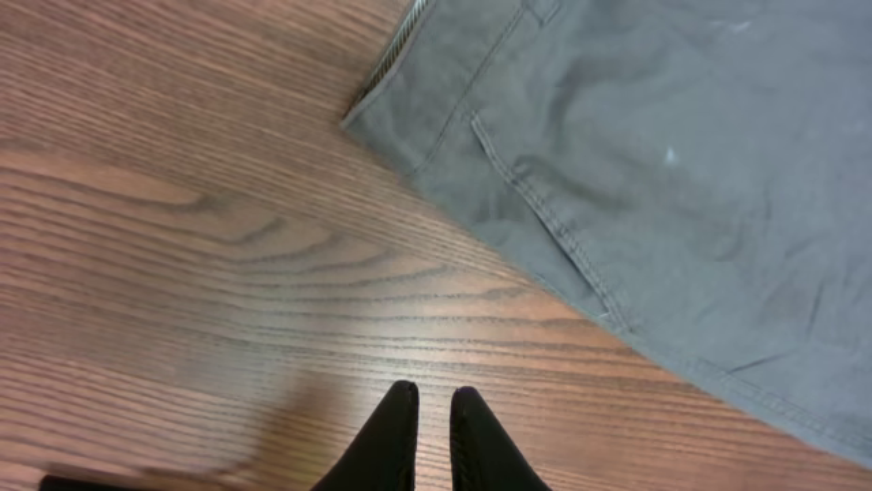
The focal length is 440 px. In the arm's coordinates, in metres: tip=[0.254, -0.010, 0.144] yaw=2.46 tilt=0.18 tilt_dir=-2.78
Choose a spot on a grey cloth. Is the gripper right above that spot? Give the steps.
Grey cloth: at (634, 134)
Going straight down, the gripper lands at: (410, 225)
Gap right in the picture ≈ 0.120 m
Gap up in the picture ≈ 0.050 m
Picture right, in the arm's axes = (cos(yaw), sin(yaw)) = (cos(2.46), sin(2.46)) = (-0.777, 0.630)
Picture up, in the arm's axes = (-sin(yaw), cos(yaw)) = (-0.630, -0.777)
Move = gap right × picture right + gap up × picture up = 0.120 × (-0.777, 0.630) + 0.050 × (-0.630, -0.777) = (-0.125, 0.037) m
Goal = tip + move = (0.254, -0.010) + (-0.125, 0.037) = (0.129, 0.027) m
Length of the move = √((-0.125)² + 0.037²) = 0.130 m
Lined up (within 0.02 m)? 0.130 ≥ 0.02, so no
